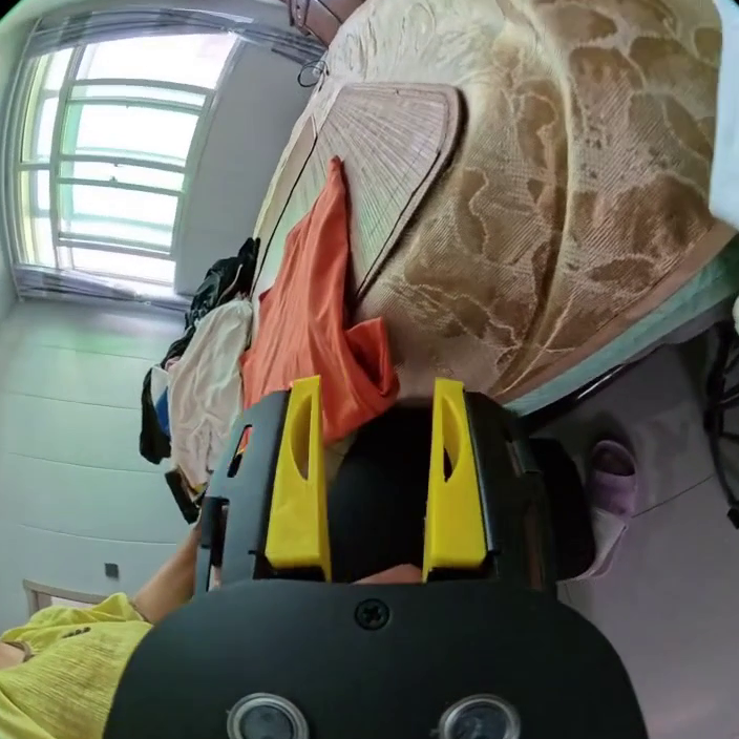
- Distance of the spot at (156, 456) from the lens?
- 111.9 centimeters.
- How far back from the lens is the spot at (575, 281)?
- 13.1 centimeters.
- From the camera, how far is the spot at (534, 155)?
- Its depth is about 12.3 centimeters.
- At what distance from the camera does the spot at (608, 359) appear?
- Its depth is about 17.8 centimeters.
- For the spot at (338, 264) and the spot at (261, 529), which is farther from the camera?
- The spot at (338, 264) sits farther back.
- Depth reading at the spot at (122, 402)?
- 216.6 centimeters or so.
